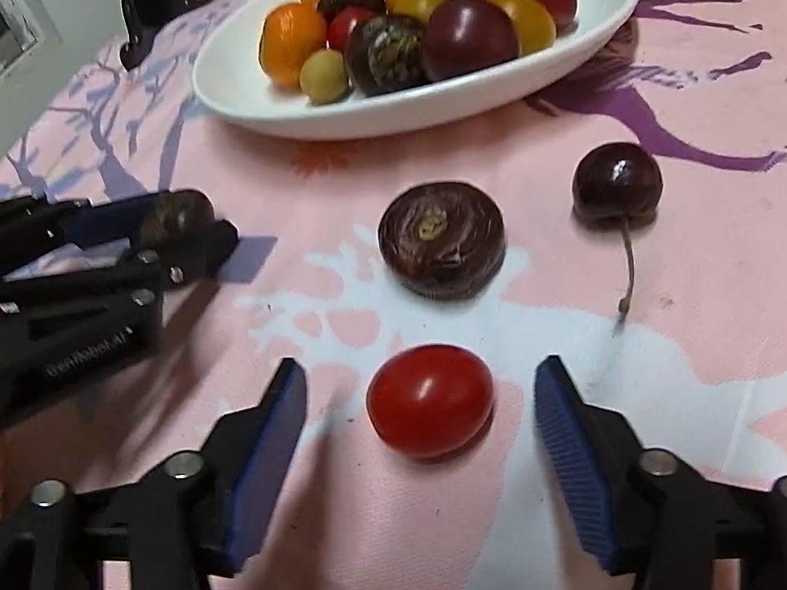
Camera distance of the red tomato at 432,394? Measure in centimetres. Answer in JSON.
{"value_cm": 12}
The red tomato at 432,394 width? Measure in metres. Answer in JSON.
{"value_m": 0.03}
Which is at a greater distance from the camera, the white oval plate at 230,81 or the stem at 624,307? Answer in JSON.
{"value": "white oval plate"}
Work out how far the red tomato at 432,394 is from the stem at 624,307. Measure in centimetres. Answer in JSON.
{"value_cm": 7}
